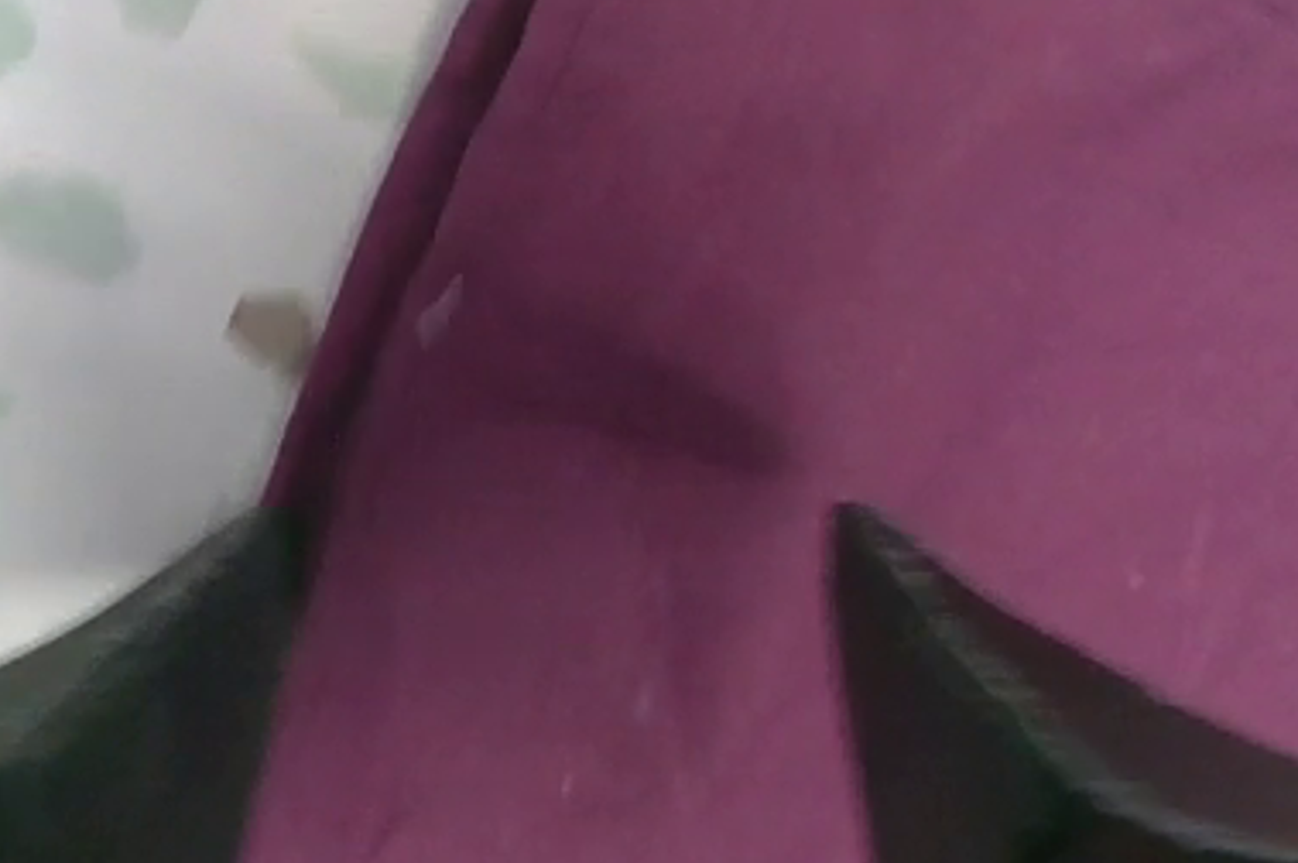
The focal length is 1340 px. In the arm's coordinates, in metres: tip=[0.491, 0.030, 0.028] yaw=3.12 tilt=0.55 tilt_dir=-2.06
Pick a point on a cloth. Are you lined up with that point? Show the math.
Cloth: pixel (881, 148)
Spot straight below the gripper: (536, 465)
Gap right in the image ≈ 0.042 m
Gap up in the image ≈ 0.037 m
Image right, in the arm's axes = (cos(yaw), sin(yaw)) = (cos(3.12), sin(3.12)) = (-1.000, 0.022)
Image up, in the arm's axes = (-sin(yaw), cos(yaw)) = (-0.022, -1.000)
Move = gap right × image right + gap up × image up = 0.042 × (-1.000, 0.022) + 0.037 × (-0.022, -1.000) = (-0.043, -0.036) m
New position = tip + move = (0.491, 0.030) + (-0.043, -0.036) = (0.448, -0.006) m
Length of the move = √((-0.043)² + (-0.036)²) = 0.056 m
Lined up (within 0.02 m)? 0.056 ≥ 0.02, so no
